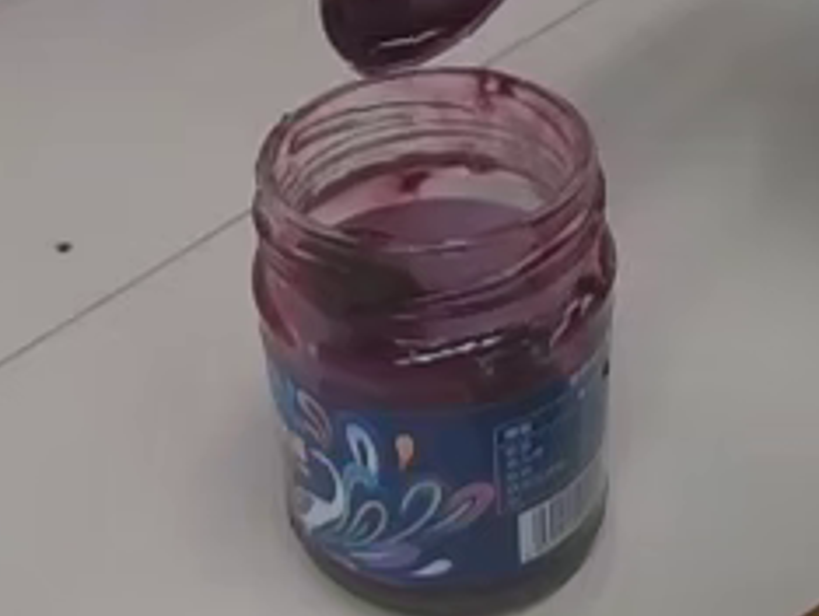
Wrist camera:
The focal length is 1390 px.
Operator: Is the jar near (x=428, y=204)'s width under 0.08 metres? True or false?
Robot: True
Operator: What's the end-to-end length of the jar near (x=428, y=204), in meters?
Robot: 0.089 metres
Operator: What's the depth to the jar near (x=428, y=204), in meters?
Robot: 0.220 metres
